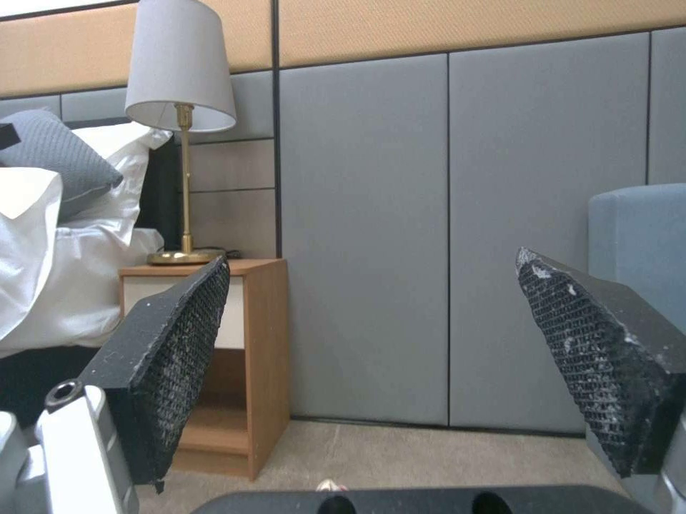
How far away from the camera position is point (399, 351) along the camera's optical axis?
117.3cm

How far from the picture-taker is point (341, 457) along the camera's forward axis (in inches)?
40.83

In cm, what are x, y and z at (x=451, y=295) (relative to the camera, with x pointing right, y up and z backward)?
(35.4, -9.3, -113.6)

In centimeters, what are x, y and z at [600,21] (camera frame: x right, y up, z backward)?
(74.2, 51.2, -99.3)

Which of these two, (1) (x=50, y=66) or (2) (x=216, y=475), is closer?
(2) (x=216, y=475)

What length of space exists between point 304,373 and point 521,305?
0.742 metres

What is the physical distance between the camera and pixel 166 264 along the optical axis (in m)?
1.059

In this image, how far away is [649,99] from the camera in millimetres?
1005

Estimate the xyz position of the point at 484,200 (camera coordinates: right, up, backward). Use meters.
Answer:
(0.450, 0.136, -1.104)

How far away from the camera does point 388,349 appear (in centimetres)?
117.9

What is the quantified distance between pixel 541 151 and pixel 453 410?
680 millimetres

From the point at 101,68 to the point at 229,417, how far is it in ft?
3.536

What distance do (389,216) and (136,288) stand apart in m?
0.775

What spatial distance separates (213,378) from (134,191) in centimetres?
54.6

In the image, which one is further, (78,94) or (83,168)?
(78,94)

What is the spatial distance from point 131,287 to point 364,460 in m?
0.765

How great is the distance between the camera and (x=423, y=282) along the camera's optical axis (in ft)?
3.780

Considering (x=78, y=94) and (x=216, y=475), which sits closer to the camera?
(x=216, y=475)

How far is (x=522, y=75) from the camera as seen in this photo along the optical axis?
1.047 m

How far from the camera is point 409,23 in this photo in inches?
42.34

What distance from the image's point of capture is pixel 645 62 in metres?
1.001
